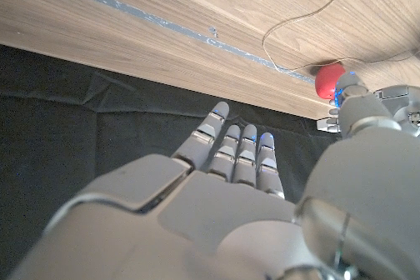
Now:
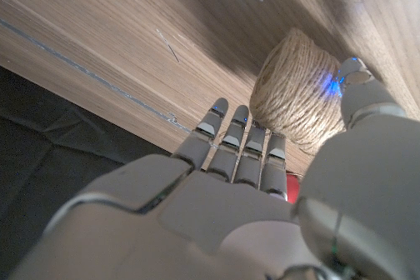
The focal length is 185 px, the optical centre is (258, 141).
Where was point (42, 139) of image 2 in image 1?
[86, 111]
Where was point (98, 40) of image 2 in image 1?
out of view
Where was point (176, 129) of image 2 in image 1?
[213, 52]
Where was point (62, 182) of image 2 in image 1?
[123, 143]
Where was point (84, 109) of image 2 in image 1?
[106, 71]
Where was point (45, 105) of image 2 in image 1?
[70, 77]
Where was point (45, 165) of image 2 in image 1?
[102, 133]
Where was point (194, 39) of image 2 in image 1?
out of view
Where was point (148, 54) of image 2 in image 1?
out of view
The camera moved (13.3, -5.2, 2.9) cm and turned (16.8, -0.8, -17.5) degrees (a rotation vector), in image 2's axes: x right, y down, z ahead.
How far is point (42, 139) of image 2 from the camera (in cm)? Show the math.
In image 1: (86, 111)
Lens distortion: small
Without the rotation = (86, 111) rotated by (-16.8, 0.8, 17.5) degrees = (106, 117)
Disparity in x = 106 - 42 = 64 px
Pixels from centre = 106 - 258 = -152 px
Depth = (focal length * move right - pixels from centre * move ahead) / disparity = (185 * 13.3 - (-152) * 2.9) / 64 = (2460.5 - (-440.8)) / 64 = 2901.3 / 64 = 45.3 cm
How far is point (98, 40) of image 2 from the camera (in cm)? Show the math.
In image 1: out of view, so can't triangulate
Depth by eye ≈ 23.7 cm
